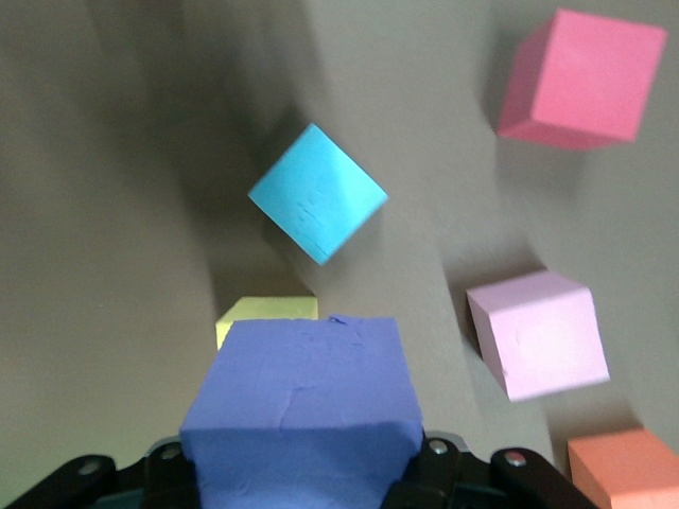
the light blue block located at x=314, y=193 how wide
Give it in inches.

2.4in

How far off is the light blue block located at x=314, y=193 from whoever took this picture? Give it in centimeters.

24.4cm

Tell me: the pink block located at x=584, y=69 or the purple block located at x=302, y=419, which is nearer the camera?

The purple block

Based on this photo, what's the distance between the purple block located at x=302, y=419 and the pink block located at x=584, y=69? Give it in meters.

0.236m

